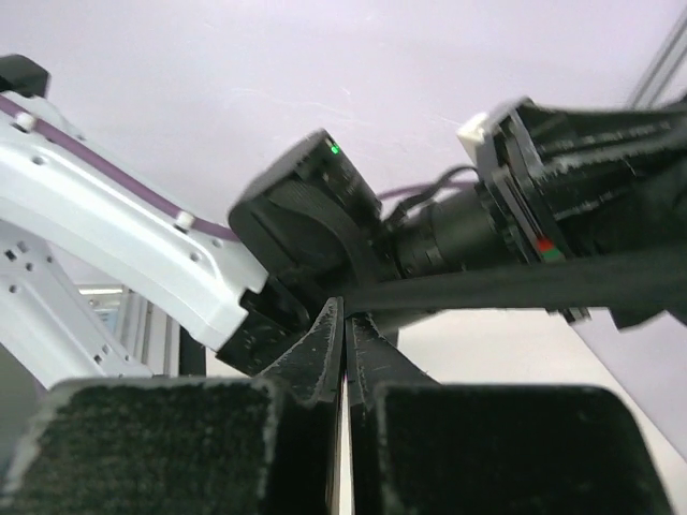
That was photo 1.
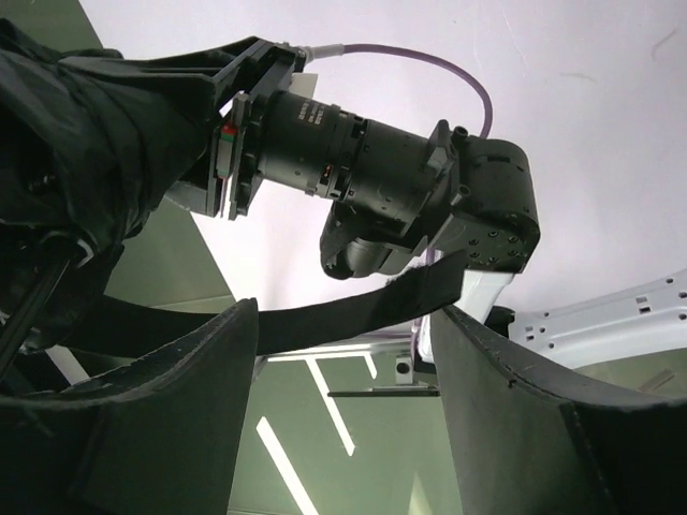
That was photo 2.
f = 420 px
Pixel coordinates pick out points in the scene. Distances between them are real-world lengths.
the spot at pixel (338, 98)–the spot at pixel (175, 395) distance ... 65.7 centimetres
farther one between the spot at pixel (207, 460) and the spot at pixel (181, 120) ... the spot at pixel (181, 120)
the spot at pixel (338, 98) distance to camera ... 67.1 centimetres
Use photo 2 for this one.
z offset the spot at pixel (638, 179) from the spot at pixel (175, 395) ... 52.0 centimetres
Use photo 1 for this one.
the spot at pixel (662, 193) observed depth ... 13.7 centimetres
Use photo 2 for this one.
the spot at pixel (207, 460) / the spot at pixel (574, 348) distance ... 40.5 centimetres
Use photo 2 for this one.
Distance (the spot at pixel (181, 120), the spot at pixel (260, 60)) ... 6.5 centimetres
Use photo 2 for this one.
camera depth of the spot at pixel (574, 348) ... 40.9 centimetres
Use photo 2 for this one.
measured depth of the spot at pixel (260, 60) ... 24.8 centimetres
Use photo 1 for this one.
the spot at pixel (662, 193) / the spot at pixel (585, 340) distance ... 75.5 centimetres
